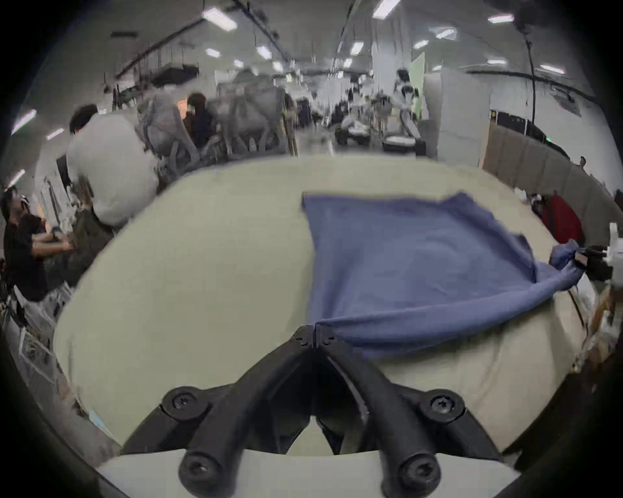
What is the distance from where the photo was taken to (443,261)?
241mm

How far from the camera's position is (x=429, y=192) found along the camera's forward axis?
49.5 centimetres

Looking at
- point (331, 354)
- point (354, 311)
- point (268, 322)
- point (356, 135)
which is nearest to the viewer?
point (331, 354)

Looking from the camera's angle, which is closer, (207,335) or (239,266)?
(207,335)

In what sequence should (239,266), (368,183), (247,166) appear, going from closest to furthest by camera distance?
(239,266) < (368,183) < (247,166)

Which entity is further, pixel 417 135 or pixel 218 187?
pixel 417 135

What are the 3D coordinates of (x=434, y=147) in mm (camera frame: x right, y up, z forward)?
(2101, 1751, 2402)

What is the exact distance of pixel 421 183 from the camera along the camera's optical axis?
55.2cm

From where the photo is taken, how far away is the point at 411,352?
6.71 inches

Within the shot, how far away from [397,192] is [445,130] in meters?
3.039

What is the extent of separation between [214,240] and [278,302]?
225 millimetres

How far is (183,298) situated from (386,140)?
10.333ft

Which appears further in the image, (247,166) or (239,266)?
(247,166)

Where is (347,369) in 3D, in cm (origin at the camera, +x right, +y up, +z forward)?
(1.5, -5.2, 6.8)

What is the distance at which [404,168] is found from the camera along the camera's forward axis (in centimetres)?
67.8

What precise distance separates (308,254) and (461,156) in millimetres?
3620

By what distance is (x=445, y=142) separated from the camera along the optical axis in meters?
2.186

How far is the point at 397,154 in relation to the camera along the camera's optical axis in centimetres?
246.9

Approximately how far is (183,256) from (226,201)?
0.250 meters

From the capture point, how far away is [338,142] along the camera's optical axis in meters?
3.281

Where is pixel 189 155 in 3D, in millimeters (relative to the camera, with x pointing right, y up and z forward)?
(-926, 713, 1080)

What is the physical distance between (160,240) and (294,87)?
23.492ft

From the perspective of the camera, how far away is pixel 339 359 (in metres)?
0.075
